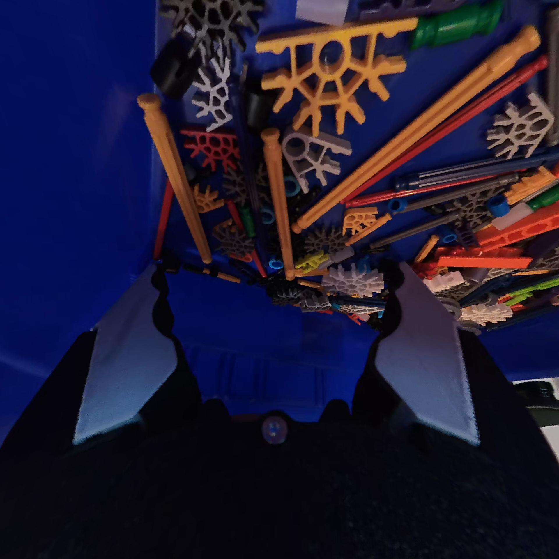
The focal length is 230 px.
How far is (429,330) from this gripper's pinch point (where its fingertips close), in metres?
0.093

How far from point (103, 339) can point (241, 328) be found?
0.289 feet

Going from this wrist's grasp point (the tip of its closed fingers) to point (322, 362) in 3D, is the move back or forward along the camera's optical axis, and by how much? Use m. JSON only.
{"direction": "forward", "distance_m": 0.025}

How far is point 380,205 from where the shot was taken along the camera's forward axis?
0.346 feet

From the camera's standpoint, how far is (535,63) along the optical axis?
61 millimetres

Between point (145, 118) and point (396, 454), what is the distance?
10.8 cm

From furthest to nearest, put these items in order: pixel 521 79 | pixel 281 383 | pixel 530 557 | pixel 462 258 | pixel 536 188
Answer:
pixel 281 383, pixel 462 258, pixel 536 188, pixel 521 79, pixel 530 557

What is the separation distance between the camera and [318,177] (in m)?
0.089

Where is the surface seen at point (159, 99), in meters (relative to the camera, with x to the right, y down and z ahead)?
(-0.036, -0.054, 0.070)

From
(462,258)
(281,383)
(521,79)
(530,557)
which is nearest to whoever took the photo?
(530,557)

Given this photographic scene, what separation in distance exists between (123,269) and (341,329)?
0.157 meters

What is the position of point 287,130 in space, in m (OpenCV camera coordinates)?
(0.003, -0.049, 0.077)

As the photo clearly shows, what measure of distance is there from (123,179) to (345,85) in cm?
7.5

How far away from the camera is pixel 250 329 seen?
0.161 m

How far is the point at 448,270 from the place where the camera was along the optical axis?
135mm

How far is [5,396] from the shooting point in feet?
0.207

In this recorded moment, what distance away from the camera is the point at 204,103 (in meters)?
0.071

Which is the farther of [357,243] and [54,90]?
[357,243]

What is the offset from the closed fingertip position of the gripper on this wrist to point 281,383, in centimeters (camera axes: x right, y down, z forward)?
(0.1, 8.5, 0.6)

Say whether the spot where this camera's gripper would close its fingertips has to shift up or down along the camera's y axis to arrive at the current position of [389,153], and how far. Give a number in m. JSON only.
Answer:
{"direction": "up", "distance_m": 0.027}

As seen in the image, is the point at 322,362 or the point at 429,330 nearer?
the point at 429,330

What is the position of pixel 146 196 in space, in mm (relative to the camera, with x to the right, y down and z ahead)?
(-56, -35, 99)

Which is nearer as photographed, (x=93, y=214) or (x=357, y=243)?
(x=93, y=214)

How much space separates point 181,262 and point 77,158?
94 mm

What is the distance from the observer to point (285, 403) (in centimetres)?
15.3

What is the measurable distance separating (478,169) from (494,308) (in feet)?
0.423

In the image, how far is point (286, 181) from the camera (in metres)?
0.096
